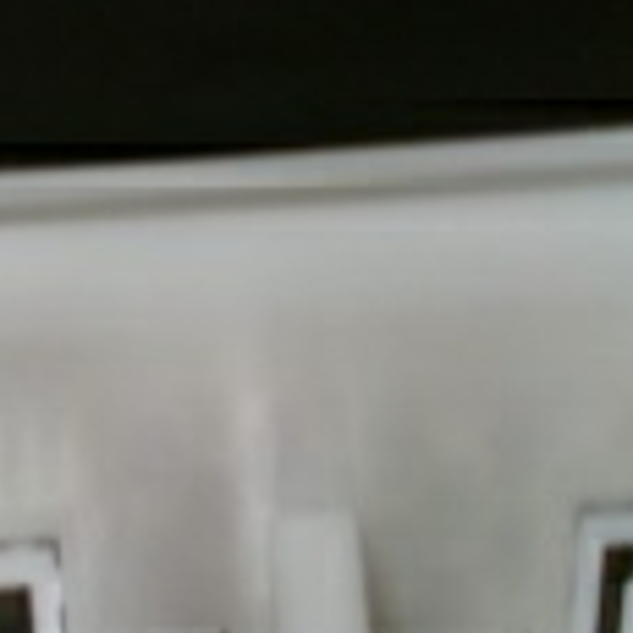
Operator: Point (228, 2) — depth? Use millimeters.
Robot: Approx. 82 mm
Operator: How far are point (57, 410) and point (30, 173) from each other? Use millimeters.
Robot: Approx. 13 mm
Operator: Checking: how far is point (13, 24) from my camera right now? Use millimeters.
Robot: Approx. 81 mm
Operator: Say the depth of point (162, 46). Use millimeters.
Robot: Approx. 83 mm
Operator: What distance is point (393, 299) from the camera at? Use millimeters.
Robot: Approx. 67 mm
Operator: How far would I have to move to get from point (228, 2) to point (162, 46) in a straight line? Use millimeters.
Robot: Approx. 7 mm
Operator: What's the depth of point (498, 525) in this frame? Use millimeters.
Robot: Approx. 72 mm
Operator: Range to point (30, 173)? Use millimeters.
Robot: Approx. 80 mm
